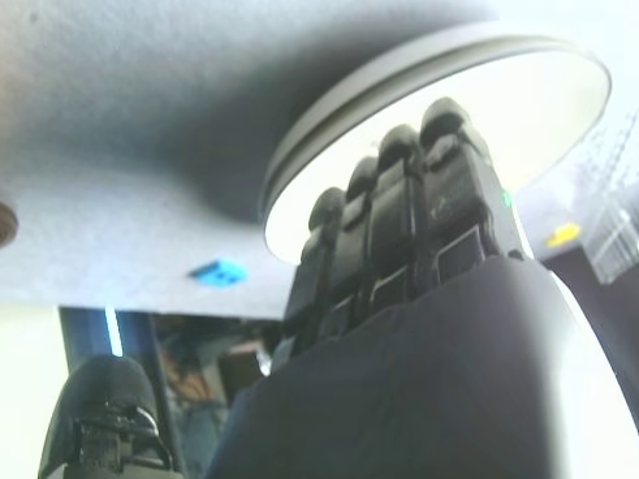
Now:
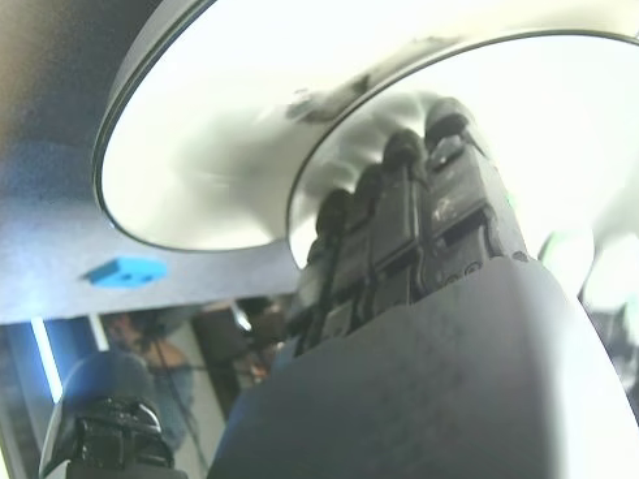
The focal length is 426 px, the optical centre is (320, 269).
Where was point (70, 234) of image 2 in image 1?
[201, 233]
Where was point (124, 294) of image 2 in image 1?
[206, 295]
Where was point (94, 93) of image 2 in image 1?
[258, 138]
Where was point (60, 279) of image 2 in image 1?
[176, 272]
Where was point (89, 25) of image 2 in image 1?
[272, 103]
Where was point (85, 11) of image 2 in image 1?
[273, 96]
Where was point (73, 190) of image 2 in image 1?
[219, 199]
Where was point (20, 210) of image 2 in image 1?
[184, 210]
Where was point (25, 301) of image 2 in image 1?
[145, 288]
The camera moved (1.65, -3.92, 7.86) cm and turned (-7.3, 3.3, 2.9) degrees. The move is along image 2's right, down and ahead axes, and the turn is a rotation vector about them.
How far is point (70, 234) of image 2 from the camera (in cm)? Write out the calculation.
Match in image 1: (201, 233)
Lens distortion: small
Without the rotation = (201, 233) rotated by (7.3, -3.3, -2.9) degrees = (168, 183)
Disparity in x = 168 - 70 = 98 px
Pixels from centre = 168 - 320 = -152 px
Depth = (focal length * move right - pixels from centre * move ahead) / disparity = (426 * 1.65 - (-152) * 7.86) / 98 = (702.9 - (-1194.72)) / 98 = 1897.62 / 98 = 19.4 cm
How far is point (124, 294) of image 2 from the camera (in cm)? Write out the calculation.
Match in image 1: (206, 295)
Lens distortion: small
Without the rotation = (206, 295) rotated by (7.3, -3.3, -2.9) degrees = (179, 247)
Disparity in x = 179 - 124 = 55 px
Pixels from centre = 179 - 320 = -141 px
Depth = (focal length * move right - pixels from centre * move ahead) / disparity = (426 * 1.65 - (-141) * 7.86) / 55 = (702.9 - (-1108.26)) / 55 = 1811.16 / 55 = 32.9 cm
